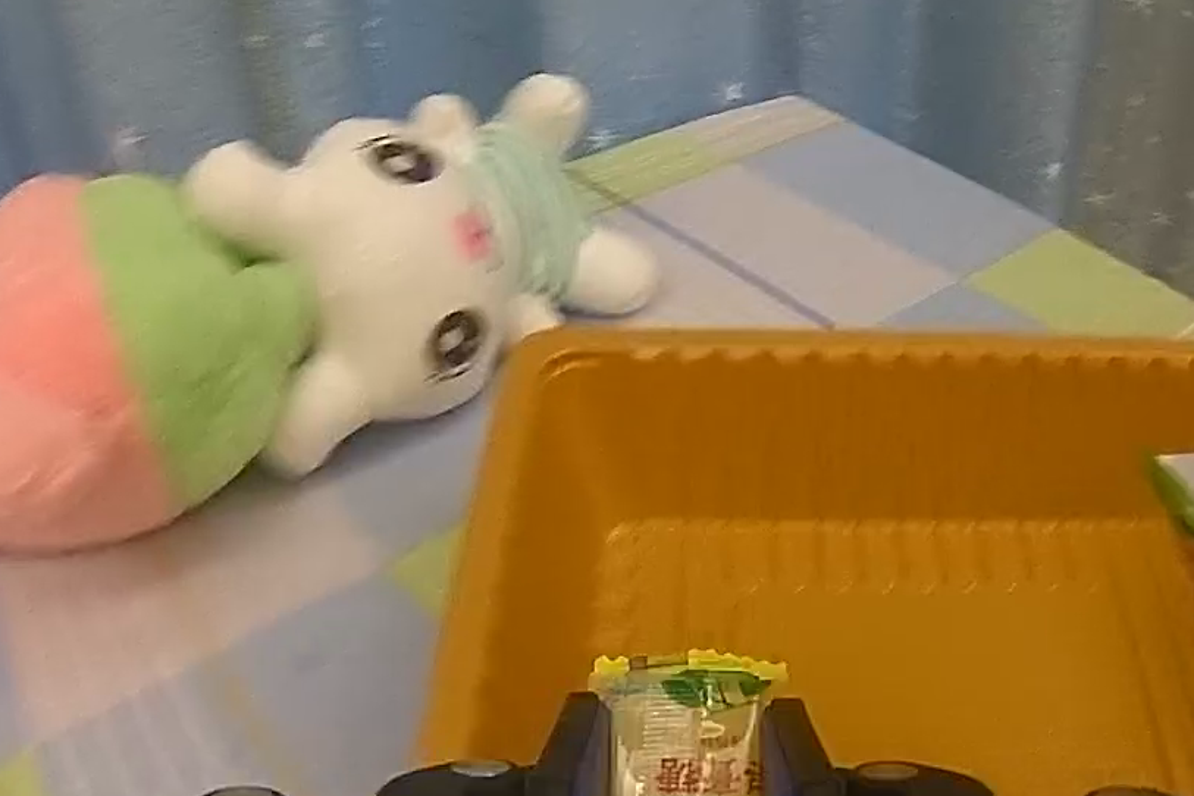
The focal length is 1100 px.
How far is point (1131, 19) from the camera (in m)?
1.107
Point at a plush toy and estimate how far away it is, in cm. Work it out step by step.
Pixel: (444, 231)
Opposite edges: (388, 122), (469, 397)
Size in pixels = √((469 - 388)² + (397 - 122)²) = 287 px
Actual size ≈ 11.5 cm
Depth = focal length × actual size / size in pixels = 1100 × 11.5 / 287 = 44.1 cm
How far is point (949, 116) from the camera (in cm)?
93.4
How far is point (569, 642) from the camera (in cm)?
33.2
